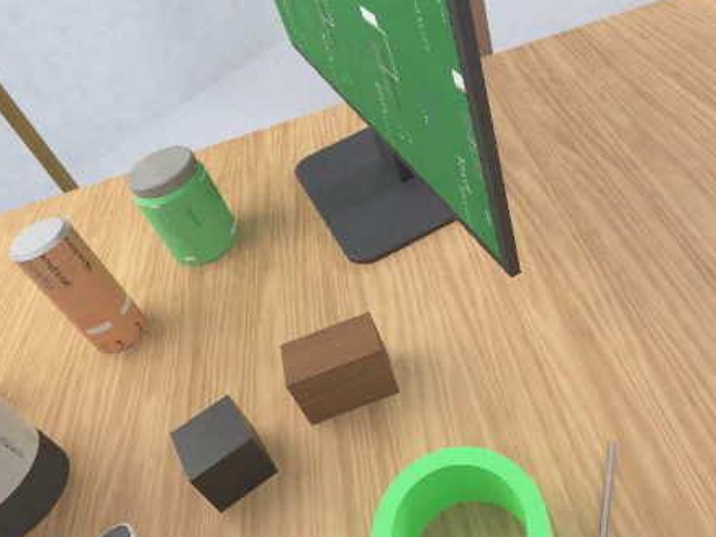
The depth of the block at (223, 454) is 17.2 inches.
From where the picture was taken, the can at (79, 284) is about 22.0 inches away.
Of pixel (251, 228) and the monitor at (380, 45), the more distant from the viewpoint is pixel (251, 228).
The actual distance between the can at (79, 284) and the block at (223, 454) is close to 8.8 inches.
The z-distance from the camera to pixel (552, 518) is 15.1 inches.
From the look of it, pixel (507, 110) is 28.1 inches from the camera.
The camera sees pixel (59, 519) at a depth of 19.8 inches.
The camera depth at pixel (607, 275) is 19.7 inches.
